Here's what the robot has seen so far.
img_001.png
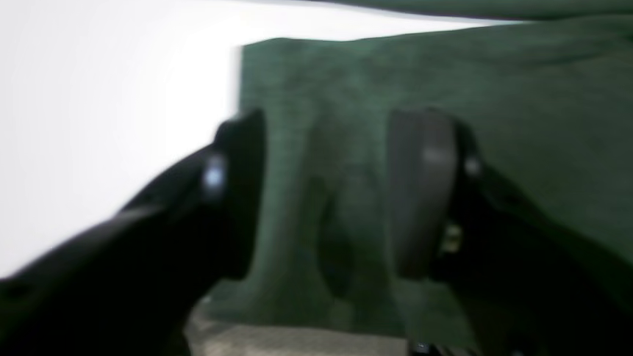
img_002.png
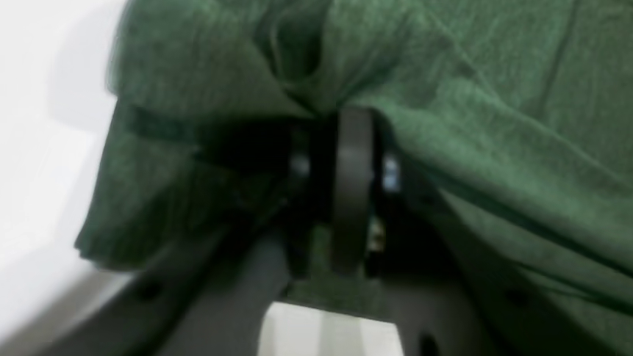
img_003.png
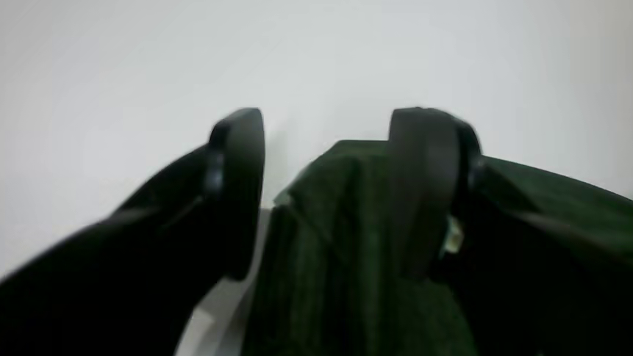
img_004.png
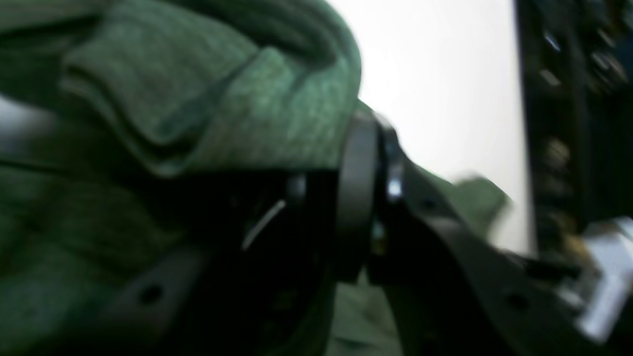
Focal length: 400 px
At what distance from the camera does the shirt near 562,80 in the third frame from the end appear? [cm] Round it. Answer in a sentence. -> The depth at the shirt near 562,80 in the third frame from the end is 20 cm.
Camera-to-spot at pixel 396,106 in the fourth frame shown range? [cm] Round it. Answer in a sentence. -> The distance from the camera to the spot at pixel 396,106 in the fourth frame shown is 38 cm.
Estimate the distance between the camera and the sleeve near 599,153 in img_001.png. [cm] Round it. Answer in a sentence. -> From the lens, the sleeve near 599,153 in img_001.png is about 14 cm away.
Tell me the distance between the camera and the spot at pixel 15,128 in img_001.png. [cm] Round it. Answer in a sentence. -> The estimated depth of the spot at pixel 15,128 in img_001.png from the camera is 17 cm.
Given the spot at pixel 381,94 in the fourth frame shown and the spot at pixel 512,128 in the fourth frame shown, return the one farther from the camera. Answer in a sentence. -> Between the spot at pixel 381,94 in the fourth frame shown and the spot at pixel 512,128 in the fourth frame shown, the more distant from the lens is the spot at pixel 512,128 in the fourth frame shown.
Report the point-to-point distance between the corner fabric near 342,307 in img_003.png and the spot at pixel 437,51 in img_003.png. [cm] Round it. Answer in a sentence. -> The segment joining the corner fabric near 342,307 in img_003.png and the spot at pixel 437,51 in img_003.png has a length of 16 cm.
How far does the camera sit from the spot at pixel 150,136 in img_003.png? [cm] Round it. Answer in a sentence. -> The spot at pixel 150,136 in img_003.png sits 17 cm from the camera.
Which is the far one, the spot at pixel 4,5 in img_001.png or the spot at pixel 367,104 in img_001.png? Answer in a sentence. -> Of the two, the spot at pixel 4,5 in img_001.png and the spot at pixel 367,104 in img_001.png, the farther is the spot at pixel 4,5 in img_001.png.
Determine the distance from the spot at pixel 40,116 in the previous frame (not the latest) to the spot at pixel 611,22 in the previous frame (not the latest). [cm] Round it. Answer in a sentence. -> The distance of the spot at pixel 40,116 in the previous frame (not the latest) from the spot at pixel 611,22 in the previous frame (not the latest) is about 37 cm.
